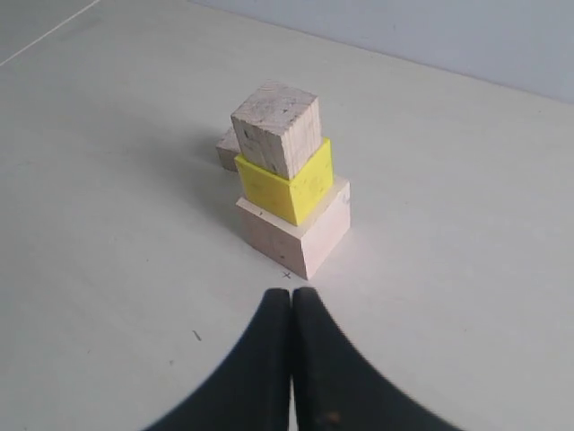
[request] Does this frame include the tower?
[reply] Yes
[request] Point to a tiny cube, then give the depth in cm.
[reply] (226, 148), 53.5 cm
